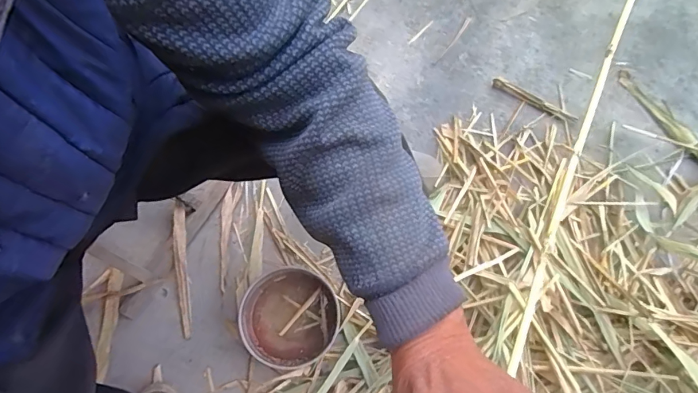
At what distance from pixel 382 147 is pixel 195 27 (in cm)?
13.6

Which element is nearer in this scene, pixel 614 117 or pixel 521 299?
pixel 521 299

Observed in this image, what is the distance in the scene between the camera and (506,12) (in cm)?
100.0

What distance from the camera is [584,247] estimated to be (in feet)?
2.466

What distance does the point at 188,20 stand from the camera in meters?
0.250

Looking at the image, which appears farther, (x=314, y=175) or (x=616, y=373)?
(x=616, y=373)

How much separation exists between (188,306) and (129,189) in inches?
17.28

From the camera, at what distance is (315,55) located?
29.3 cm

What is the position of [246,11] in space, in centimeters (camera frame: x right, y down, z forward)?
(-5.8, -10.5, 26.0)

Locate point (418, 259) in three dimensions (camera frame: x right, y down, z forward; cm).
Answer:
(4.7, 4.2, 29.9)

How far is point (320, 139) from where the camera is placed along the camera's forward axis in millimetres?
298

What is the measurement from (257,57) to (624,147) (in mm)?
859

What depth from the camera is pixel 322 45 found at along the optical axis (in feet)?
0.969

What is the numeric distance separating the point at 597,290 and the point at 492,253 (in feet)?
0.550

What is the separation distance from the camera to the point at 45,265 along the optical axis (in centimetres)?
28.3

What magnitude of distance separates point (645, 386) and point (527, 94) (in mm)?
562

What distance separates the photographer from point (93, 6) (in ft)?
0.701

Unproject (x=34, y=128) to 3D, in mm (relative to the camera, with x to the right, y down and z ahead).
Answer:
(-147, -31, 214)

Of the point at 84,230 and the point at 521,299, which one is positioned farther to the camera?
the point at 521,299

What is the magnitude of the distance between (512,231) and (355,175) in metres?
0.524

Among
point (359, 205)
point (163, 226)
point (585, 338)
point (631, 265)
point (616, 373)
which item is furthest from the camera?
point (163, 226)

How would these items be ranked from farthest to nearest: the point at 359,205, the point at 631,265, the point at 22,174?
the point at 631,265, the point at 359,205, the point at 22,174

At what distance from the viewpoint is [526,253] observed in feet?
2.400
